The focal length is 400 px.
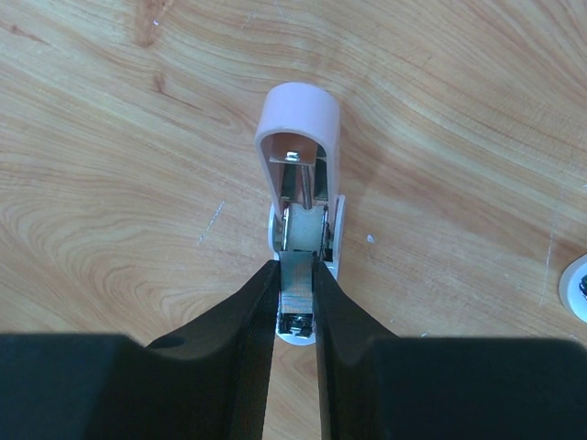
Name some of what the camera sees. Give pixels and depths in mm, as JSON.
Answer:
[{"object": "open pink plastic stapler", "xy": [297, 119], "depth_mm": 99}, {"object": "grey ridged metal staples", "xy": [296, 286], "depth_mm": 155}]

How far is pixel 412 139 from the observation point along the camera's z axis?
0.16m

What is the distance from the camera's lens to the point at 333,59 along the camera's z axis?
0.17 m

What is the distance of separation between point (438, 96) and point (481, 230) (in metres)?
0.06

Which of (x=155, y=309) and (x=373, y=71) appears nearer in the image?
(x=373, y=71)

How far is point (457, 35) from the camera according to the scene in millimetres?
156

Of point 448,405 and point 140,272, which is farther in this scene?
point 140,272

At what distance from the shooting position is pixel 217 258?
181 millimetres

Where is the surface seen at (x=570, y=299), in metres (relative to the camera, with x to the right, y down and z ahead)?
(0.109, 0.031, 0.149)

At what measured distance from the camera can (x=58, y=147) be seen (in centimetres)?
19.0

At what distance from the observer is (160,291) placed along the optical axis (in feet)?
0.61

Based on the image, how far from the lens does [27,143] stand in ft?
0.63

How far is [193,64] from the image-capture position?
6.92 inches

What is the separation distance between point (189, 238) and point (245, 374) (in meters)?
0.12

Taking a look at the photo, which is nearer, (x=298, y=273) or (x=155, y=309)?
(x=298, y=273)

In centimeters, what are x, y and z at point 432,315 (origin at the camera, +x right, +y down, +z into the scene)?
(6.0, 4.1, 16.6)

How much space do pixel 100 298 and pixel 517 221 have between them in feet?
0.63

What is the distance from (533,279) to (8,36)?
0.26 metres
